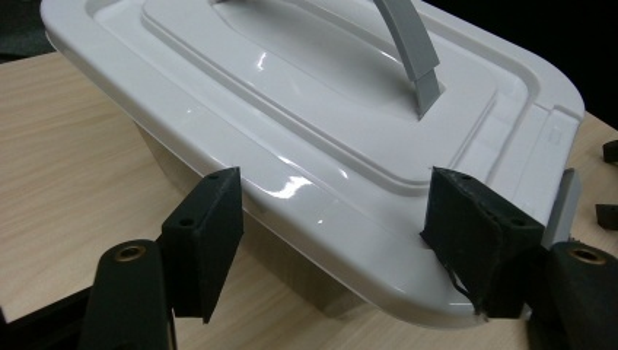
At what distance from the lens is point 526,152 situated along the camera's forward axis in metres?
0.134

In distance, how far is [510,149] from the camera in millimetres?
133

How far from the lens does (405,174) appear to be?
4.58 inches

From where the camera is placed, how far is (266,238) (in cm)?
22.1

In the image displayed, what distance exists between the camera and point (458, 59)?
0.185 meters

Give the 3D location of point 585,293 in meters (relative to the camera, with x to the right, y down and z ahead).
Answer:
(0.047, 0.020, 0.053)

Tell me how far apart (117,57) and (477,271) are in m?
0.164

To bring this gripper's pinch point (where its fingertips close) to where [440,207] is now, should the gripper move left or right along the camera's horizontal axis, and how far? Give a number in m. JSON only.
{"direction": "right", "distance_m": 0.028}

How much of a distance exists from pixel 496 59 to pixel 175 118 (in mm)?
181

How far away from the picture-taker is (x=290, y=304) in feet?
0.692

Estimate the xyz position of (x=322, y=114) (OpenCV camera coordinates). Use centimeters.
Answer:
(0.6, -2.7, 13.9)

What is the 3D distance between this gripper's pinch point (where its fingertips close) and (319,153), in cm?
2.1

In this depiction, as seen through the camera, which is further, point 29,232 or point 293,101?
point 29,232

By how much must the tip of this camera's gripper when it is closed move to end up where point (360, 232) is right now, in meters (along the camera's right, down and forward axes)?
(0.006, 0.010, -0.019)

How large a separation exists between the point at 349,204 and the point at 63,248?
8.47 inches

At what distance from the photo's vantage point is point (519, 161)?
0.419 ft

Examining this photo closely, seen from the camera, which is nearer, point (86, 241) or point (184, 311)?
point (184, 311)

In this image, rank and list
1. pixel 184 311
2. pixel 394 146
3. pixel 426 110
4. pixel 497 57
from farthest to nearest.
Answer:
pixel 497 57
pixel 426 110
pixel 394 146
pixel 184 311

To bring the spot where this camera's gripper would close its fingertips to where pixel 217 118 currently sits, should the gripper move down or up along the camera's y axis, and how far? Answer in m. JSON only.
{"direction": "up", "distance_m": 0.029}

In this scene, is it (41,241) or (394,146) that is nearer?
(394,146)

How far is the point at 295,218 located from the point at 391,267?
3.1cm

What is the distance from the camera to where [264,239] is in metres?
0.221

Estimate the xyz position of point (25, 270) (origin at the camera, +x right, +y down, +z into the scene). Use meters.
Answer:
(-0.182, 0.061, 0.201)

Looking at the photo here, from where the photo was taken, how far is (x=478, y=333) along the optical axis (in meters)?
0.215

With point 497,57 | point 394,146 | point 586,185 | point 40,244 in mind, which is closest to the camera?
point 394,146

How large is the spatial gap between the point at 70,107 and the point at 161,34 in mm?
181

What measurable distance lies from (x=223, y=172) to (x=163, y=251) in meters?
0.030
